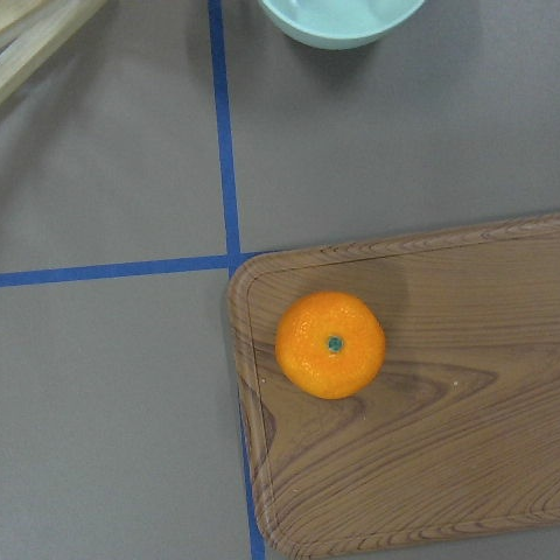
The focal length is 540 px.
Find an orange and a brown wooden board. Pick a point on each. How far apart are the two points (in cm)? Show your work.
Orange: at (330, 343), depth ≈ 34.2 cm
Brown wooden board: at (477, 432), depth ≈ 38.3 cm
Offset across the image ≈ 13.0 cm
Depth offset = 38.3 - 34.2 = 4.1 cm
Straight-line distance = √(offset across the image² + depth offset²) = √(13.0² + 4.1²) = 13.6 cm
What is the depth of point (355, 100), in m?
0.41
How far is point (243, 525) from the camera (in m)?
0.39
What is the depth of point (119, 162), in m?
0.41
